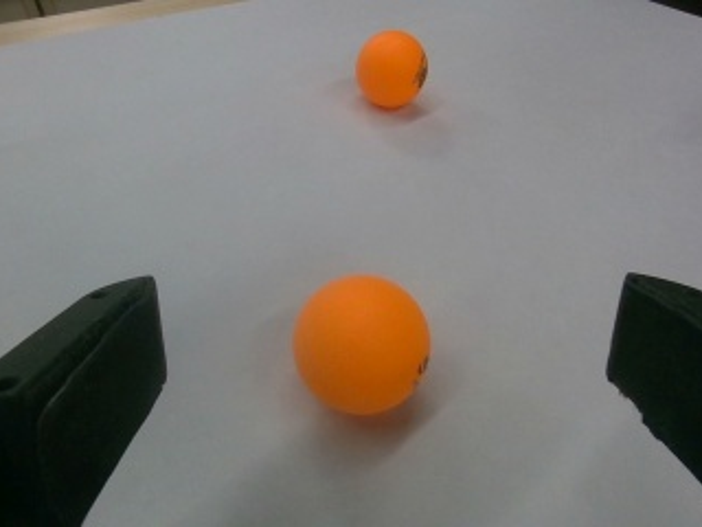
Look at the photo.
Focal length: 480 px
Query: What distance is there between the surface at (102, 69) and the surface at (321, 25) in mm? Spell it out.
Result: One hundred fifty-eight millimetres
Query: If I'm looking through this camera, how far away is the surface at (540, 503) in mm? Spell it out.
Result: One hundred thirty-five millimetres
Query: What's the camera depth reading for the surface at (321, 25) in mm? Spell it out.
Result: Three hundred fifty-two millimetres
Query: how far is the surface at (540, 503) from the surface at (334, 264) in real life
(in mm) Spell it out.
Result: One hundred six millimetres
